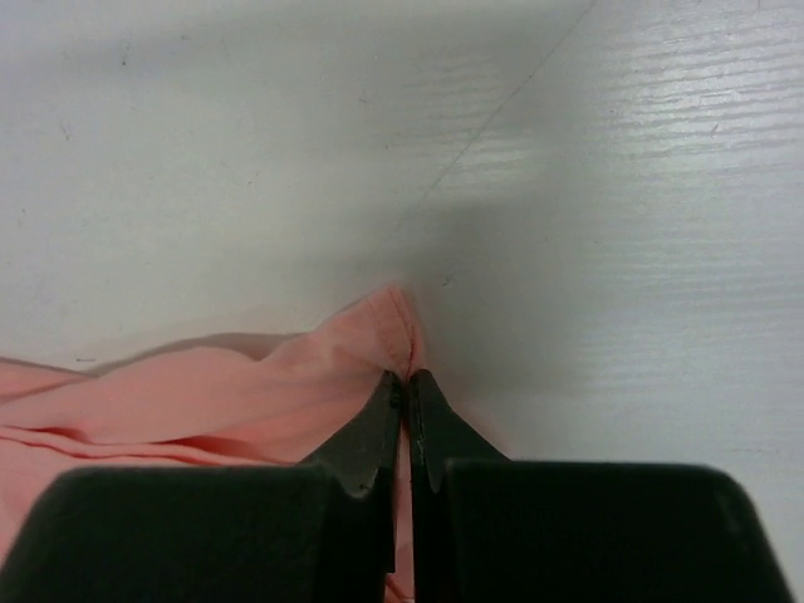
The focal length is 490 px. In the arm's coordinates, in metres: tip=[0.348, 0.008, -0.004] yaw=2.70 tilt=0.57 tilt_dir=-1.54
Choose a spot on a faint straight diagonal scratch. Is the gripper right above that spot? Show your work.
Faint straight diagonal scratch: pixel (503, 106)
Spot straight below the gripper: (411, 362)
Offset right in the picture ≈ 0.026 m
Offset up in the picture ≈ 0.079 m
Picture right, in the arm's axes = (cos(yaw), sin(yaw)) = (cos(2.70), sin(2.70)) = (-0.904, 0.427)
Picture up, in the arm's axes = (-sin(yaw), cos(yaw)) = (-0.427, -0.904)
Move = offset right · picture right + offset up · picture up = 0.026 · (-0.904, 0.427) + 0.079 · (-0.427, -0.904) = (-0.057, -0.060) m
Goal = tip + move = (0.348, 0.008) + (-0.057, -0.060) = (0.291, -0.052) m
Distance to move = √((-0.057)² + (-0.060)²) = 0.083 m
Lined up (within 0.02 m)? 0.083 ≥ 0.02, so no
